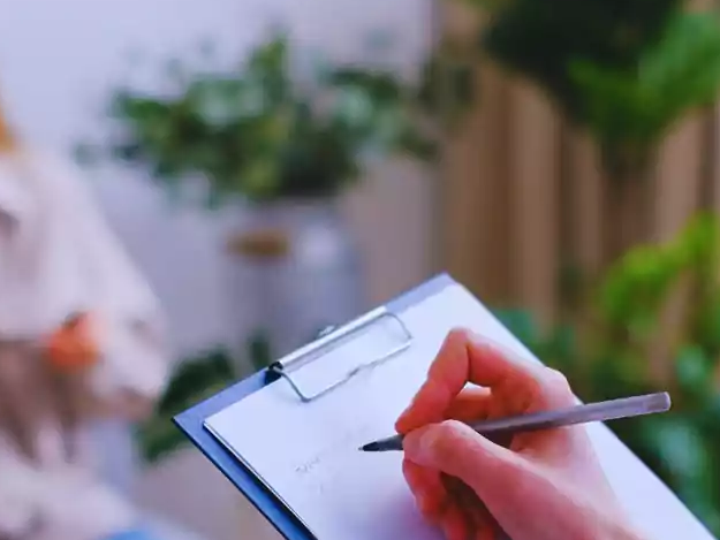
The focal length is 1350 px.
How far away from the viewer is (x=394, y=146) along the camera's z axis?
207 centimetres

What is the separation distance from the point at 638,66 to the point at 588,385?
1.61ft

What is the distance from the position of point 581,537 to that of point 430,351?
14 cm

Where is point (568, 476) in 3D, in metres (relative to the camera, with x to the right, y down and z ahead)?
(0.11, 0.11, 0.73)

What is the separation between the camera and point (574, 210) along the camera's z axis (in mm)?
2436

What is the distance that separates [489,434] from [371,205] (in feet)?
6.11

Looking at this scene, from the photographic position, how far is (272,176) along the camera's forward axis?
1956 millimetres

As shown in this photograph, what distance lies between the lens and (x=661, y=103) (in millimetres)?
1901

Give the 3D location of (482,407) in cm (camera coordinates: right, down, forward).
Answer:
(7, 8, 75)

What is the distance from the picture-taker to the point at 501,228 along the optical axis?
101 inches

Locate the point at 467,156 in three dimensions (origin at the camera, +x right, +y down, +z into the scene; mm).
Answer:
(201, -214, 2550)

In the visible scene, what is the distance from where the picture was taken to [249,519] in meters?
2.26

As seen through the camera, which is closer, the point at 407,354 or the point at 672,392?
the point at 407,354

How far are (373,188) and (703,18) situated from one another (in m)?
0.80

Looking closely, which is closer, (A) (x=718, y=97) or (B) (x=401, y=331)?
(B) (x=401, y=331)

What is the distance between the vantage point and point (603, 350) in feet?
6.60

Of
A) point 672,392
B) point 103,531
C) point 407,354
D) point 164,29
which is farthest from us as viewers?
point 164,29

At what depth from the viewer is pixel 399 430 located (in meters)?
0.72

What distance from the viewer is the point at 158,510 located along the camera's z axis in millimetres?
2369

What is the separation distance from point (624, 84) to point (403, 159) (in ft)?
2.39

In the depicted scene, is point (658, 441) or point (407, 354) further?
point (658, 441)

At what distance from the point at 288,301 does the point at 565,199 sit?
26.0 inches

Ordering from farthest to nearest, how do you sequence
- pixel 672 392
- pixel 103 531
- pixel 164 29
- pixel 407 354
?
pixel 164 29
pixel 672 392
pixel 103 531
pixel 407 354
